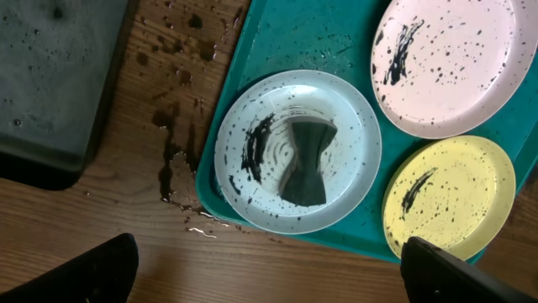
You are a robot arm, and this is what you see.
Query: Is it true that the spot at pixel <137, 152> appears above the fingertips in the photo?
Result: yes
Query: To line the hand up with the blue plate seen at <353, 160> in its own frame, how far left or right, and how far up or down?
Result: right by 10.0 cm and down by 8.0 cm
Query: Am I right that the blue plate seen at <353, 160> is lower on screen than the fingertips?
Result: no
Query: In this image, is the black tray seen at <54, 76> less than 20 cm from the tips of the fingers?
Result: no
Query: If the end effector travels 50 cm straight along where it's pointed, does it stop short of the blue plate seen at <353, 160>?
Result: no
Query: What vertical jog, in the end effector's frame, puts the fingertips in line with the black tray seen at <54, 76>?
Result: up by 2.4 cm
